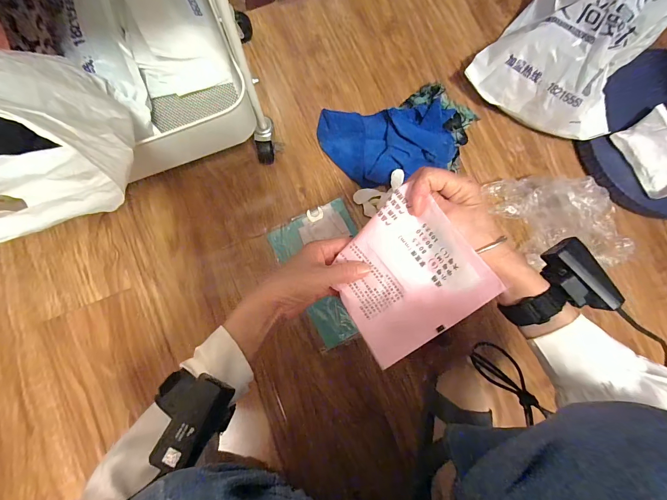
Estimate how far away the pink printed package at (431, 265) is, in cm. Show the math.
Endpoints: (352, 321), (467, 242)
Physical size ≈ 14.7 cm
Size in pixels = sqrt((467 - 352)^2 + (321 - 242)^2) = 140 px
Focal length ≈ 310 px
Distance from the camera = focal length * physical size / size in pixels = 310 * 14.7 / 140 = 32.5 cm
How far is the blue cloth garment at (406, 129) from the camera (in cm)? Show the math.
Endpoints: (325, 154), (477, 117)
Physical size ≈ 26.8 cm
Size in pixels = sqrt((477 - 325)^2 + (154 - 117)^2) = 156 px
Distance from the camera = focal length * physical size / size in pixels = 310 * 26.8 / 156 = 53.3 cm
